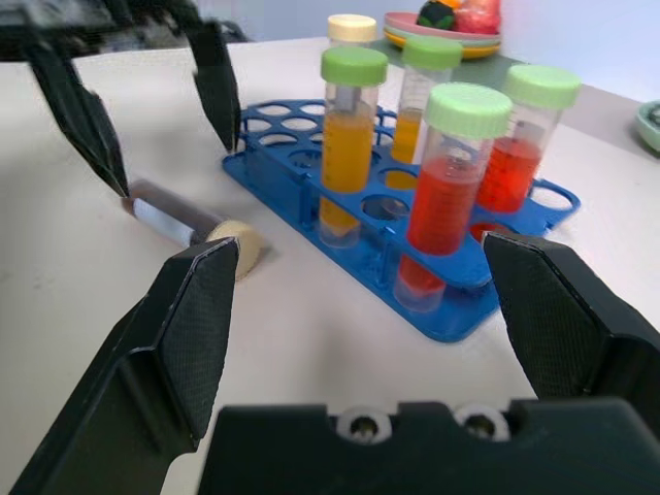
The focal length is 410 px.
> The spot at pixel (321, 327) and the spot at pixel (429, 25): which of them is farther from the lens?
The spot at pixel (429, 25).
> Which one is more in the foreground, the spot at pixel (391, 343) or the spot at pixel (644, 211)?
The spot at pixel (391, 343).
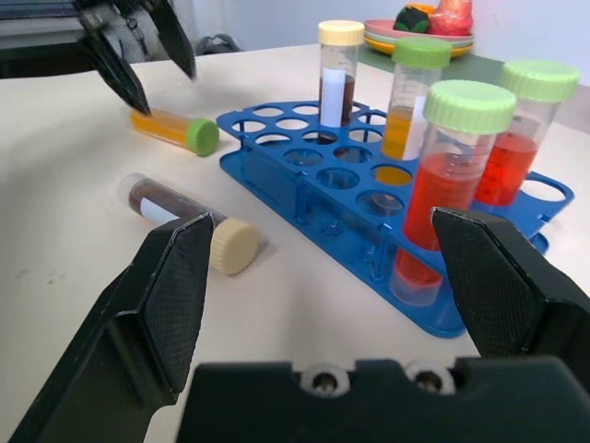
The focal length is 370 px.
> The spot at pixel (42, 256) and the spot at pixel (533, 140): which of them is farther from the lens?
The spot at pixel (42, 256).
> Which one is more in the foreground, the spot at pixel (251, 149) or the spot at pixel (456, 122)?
The spot at pixel (456, 122).
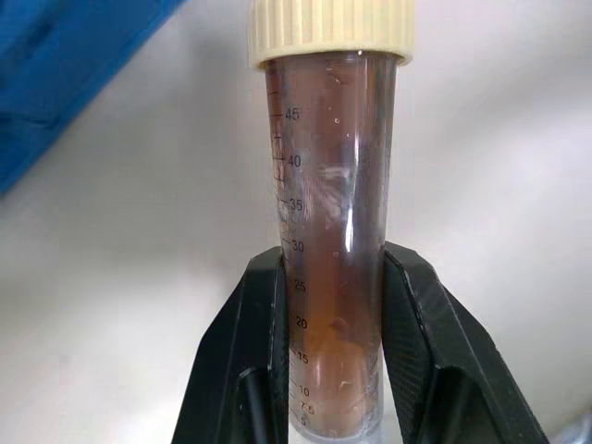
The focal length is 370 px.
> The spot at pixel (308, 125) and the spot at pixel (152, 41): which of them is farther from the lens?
The spot at pixel (152, 41).
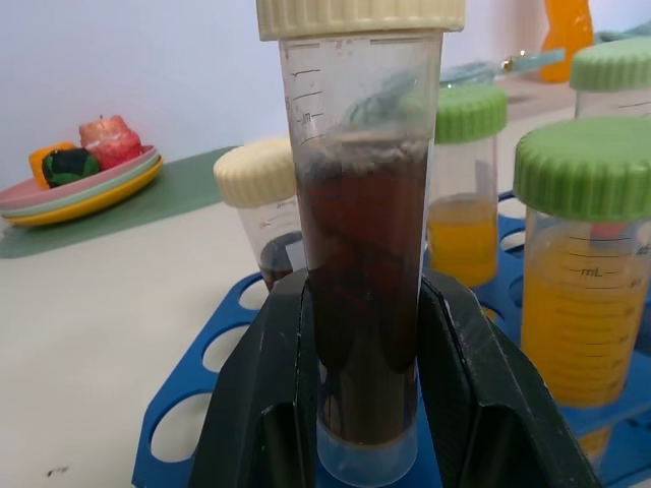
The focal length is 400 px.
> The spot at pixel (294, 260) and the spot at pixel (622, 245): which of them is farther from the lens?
The spot at pixel (294, 260).
